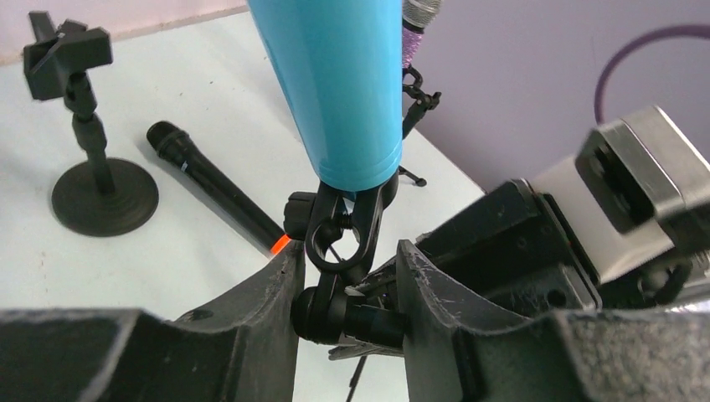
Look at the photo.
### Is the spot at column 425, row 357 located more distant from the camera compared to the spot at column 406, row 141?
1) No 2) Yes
1

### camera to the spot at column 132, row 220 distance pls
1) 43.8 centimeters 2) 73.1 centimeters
1

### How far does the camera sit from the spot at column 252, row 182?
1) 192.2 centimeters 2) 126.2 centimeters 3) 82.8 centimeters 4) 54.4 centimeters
4

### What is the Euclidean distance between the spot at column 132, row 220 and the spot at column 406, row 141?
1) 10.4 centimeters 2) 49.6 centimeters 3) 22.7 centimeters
2

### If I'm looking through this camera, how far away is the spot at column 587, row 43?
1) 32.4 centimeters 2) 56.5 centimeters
2

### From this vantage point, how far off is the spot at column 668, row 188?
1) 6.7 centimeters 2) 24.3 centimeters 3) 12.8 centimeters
3

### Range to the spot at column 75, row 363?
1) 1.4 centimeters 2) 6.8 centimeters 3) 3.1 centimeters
3

